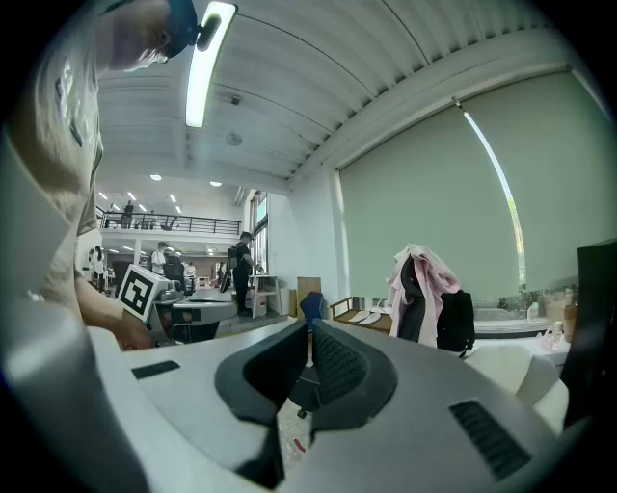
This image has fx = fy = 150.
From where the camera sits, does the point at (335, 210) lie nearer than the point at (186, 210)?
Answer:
Yes.
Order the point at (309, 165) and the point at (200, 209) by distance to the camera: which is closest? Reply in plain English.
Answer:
In the comparison between the point at (309, 165) and the point at (200, 209), the closer to the camera is the point at (309, 165).
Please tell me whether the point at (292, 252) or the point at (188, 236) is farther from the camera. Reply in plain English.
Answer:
Of the two, the point at (292, 252) and the point at (188, 236), the farther is the point at (188, 236).
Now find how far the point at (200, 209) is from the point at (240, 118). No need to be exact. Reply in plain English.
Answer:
Between the point at (240, 118) and the point at (200, 209), the distance is 6.4 meters.
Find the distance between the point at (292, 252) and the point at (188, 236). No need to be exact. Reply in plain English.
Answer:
The point at (188, 236) lies at a distance from the point at (292, 252) of about 6.1 meters.
